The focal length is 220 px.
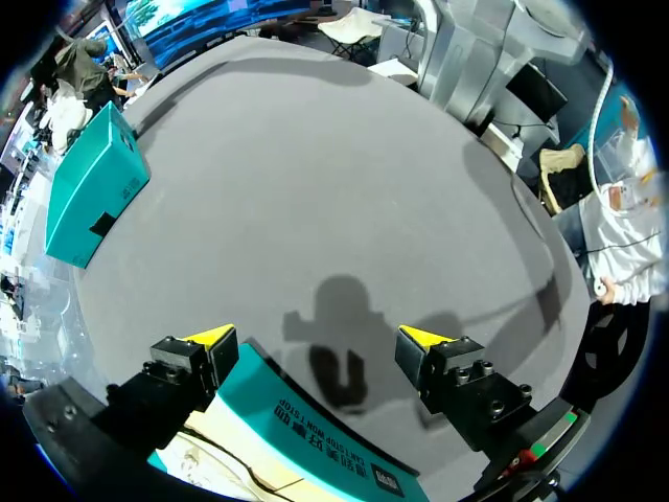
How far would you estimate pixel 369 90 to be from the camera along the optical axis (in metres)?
0.413

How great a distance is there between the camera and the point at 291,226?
0.314 meters

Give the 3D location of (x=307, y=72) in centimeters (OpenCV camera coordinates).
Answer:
(-5.2, -46.4, 43.8)

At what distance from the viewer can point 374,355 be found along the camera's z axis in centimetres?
26.4

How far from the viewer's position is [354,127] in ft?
1.224

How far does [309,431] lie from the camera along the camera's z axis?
0.175 m

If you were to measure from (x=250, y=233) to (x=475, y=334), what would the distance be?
37.5 centimetres

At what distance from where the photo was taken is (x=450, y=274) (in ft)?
0.965

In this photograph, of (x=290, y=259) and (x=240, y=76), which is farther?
(x=240, y=76)

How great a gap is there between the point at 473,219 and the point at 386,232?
0.169 m

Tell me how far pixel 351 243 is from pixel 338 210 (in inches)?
2.10

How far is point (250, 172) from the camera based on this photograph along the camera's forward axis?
34.3 centimetres

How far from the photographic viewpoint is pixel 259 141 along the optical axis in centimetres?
36.3

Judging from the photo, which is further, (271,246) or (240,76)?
(240,76)

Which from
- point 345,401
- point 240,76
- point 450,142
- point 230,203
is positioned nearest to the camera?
point 345,401

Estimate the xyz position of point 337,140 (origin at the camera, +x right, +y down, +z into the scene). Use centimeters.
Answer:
(1.7, -19.6, 36.2)

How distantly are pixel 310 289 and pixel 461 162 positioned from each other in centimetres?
37.1

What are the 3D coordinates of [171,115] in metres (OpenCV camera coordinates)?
(-0.430, -0.373, 0.410)

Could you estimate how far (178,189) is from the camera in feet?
1.101

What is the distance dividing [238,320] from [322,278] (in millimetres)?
130

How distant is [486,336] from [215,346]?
36.6 cm

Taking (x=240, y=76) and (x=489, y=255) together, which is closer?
(x=489, y=255)

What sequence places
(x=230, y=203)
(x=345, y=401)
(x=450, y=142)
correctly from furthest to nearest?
(x=450, y=142) > (x=230, y=203) > (x=345, y=401)
